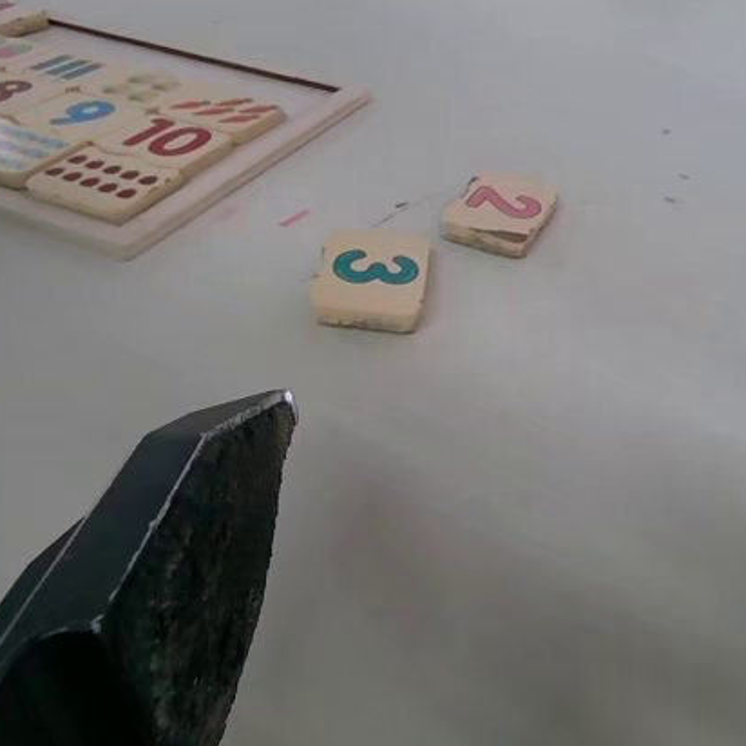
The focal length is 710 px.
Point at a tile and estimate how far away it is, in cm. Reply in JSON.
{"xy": [370, 281], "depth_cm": 17.1}
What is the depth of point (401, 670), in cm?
10.4
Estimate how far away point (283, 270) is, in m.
0.182
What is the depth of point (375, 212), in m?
0.205
